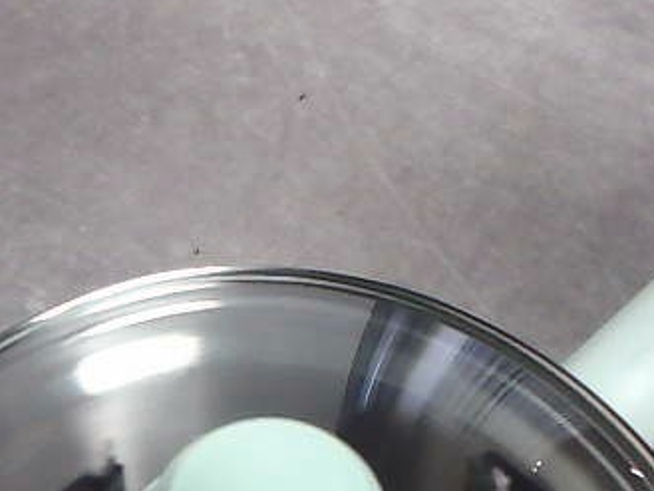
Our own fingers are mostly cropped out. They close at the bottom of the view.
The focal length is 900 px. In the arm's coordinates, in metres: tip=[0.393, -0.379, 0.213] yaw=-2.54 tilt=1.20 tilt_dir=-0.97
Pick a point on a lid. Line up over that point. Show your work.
Lid: pixel (140, 366)
Where the gripper would land: (306, 486)
Offset right in the image ≈ -0.034 m
Offset up in the image ≈ 0.054 m
Image right, in the arm's axes = (cos(yaw), sin(yaw)) = (cos(-2.54), sin(-2.54)) = (-0.824, -0.566)
Image up, in the arm's axes = (-sin(yaw), cos(yaw)) = (0.566, -0.824)
Move = offset right × image right + offset up × image up = -0.034 × (-0.824, -0.566) + 0.054 × (0.566, -0.824) = (0.059, -0.025) m
New position = tip + move = (0.393, -0.379) + (0.059, -0.025) = (0.452, -0.404) m
Distance to move = √(0.059² + (-0.025)²) = 0.064 m
Lined up before the move (within 0.02 m)? 0.064 ≥ 0.02, so no
